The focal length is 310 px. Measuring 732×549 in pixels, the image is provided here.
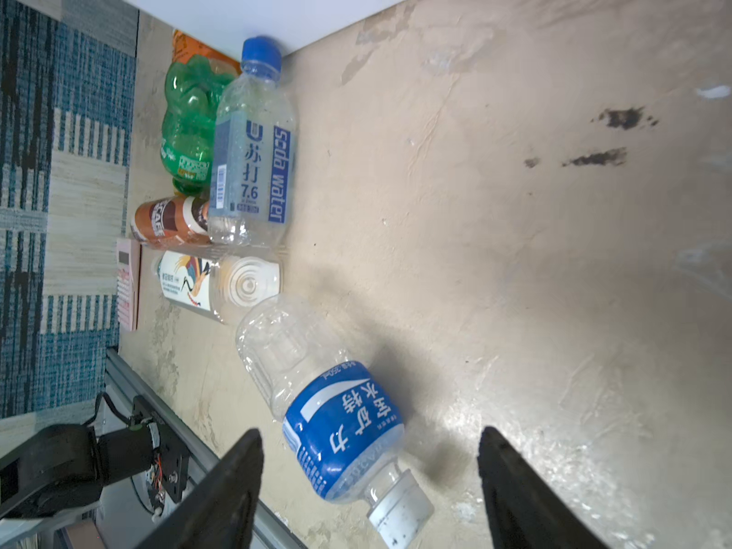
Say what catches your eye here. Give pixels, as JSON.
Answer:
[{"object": "blue-labelled clear bottle", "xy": [339, 417]}]

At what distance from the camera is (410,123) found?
0.682 feet

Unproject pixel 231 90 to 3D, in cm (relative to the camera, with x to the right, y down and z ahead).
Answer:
(-10.8, -13.8, 24.9)

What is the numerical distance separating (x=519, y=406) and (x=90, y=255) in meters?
0.792

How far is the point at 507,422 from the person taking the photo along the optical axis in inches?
6.57

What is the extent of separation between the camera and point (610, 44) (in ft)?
0.466

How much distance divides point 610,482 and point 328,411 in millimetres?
137

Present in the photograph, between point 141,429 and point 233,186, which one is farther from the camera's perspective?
point 141,429

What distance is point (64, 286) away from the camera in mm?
606

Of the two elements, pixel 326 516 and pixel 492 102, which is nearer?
pixel 492 102

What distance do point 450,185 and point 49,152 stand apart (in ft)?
2.436

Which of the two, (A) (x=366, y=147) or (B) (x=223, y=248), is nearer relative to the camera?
(A) (x=366, y=147)

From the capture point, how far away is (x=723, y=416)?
11.8 cm

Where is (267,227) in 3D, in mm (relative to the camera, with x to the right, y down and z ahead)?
(-83, -37, 261)

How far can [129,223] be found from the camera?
23.60 inches

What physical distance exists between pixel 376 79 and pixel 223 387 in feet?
1.095

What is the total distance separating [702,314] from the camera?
0.402 feet

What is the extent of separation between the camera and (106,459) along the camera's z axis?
0.405 metres
